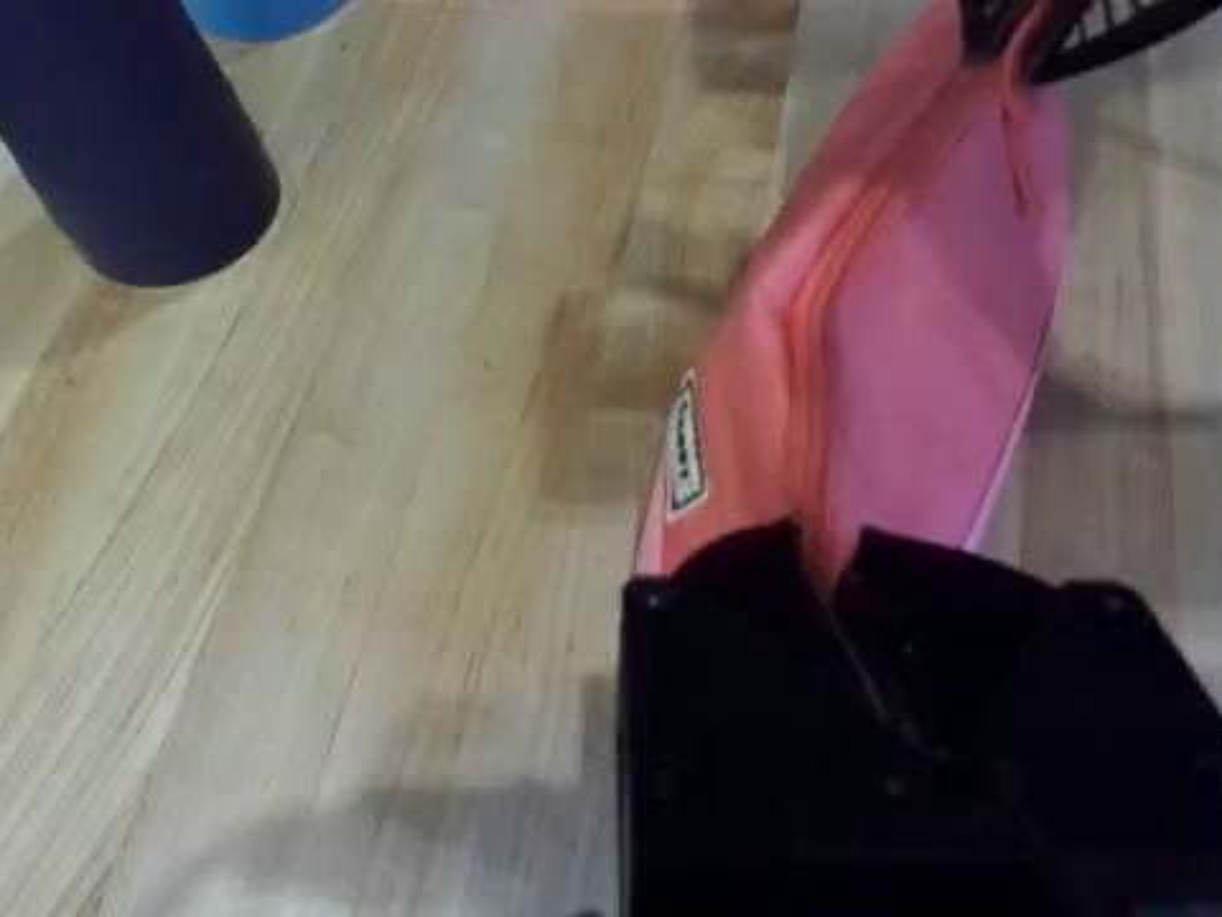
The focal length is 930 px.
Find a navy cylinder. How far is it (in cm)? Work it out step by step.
Location: (100, 85)
Edge pixels: (20, 165), (208, 52)
Apparent size = sqrt((208 - 20)^2 + (165 - 52)^2) = 219 px
Real size ≈ 6.6 cm
Depth = focal length * real size / apparent size = 930 * 6.6 / 219 = 28.0 cm
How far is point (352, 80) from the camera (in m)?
0.367
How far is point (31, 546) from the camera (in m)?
0.281
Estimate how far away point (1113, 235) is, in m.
0.328
